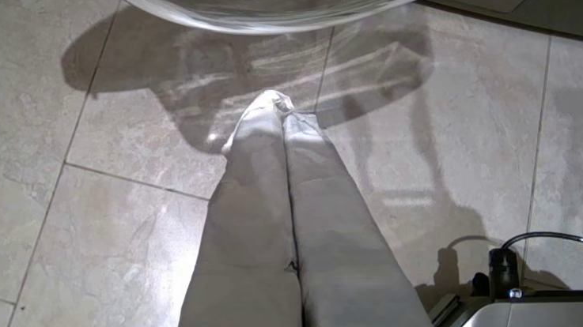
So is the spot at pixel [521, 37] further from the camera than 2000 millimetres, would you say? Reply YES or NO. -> NO.
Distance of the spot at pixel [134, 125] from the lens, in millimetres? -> Roughly 780 millimetres from the viewpoint.
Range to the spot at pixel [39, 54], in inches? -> 31.1 inches or so.
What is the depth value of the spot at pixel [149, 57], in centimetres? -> The spot at pixel [149, 57] sits about 80.7 centimetres away.
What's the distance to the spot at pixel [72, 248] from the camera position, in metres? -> 0.732 metres, roughly.
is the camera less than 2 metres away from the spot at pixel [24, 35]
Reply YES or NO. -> YES.
